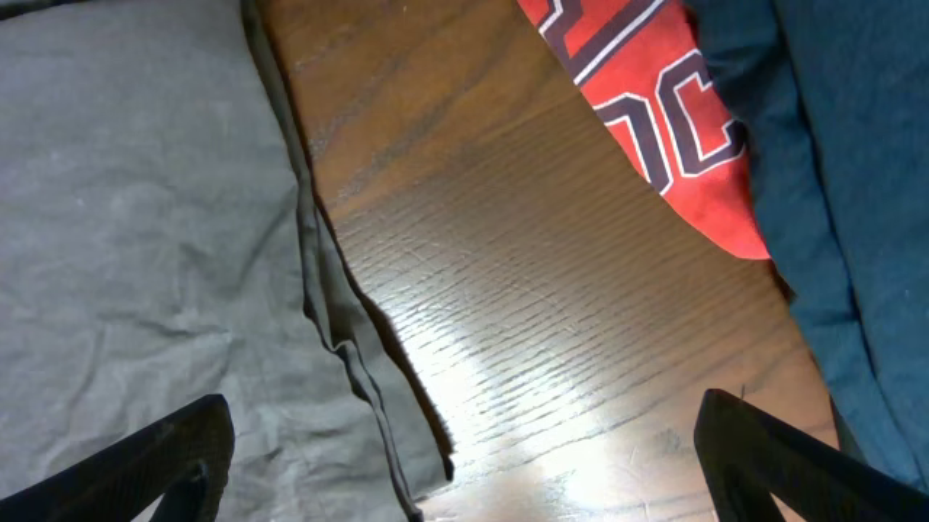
Query: Robot self-check: advance 64 millimeters in gripper direction; still short of the red T-shirt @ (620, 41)?
Options: Yes | No
Result: Yes
Query: How far do I shift left or right to line up with the navy garment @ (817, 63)?
Options: 119 millimeters to the left | 119 millimeters to the right
Result: 119 millimeters to the right
Query: Compute the depth of the navy garment in camera coordinates.
Options: 243 millimeters | 155 millimeters
Result: 155 millimeters
Query: The gripper needs to line up with the red T-shirt; what side-to-side move does that take?
Options: 60 millimeters to the left | 60 millimeters to the right
Result: 60 millimeters to the right
Query: Along the gripper frame's vertical axis, how far is the navy garment from where the gripper points?
Options: 66 millimeters up | 66 millimeters down
Result: 66 millimeters up
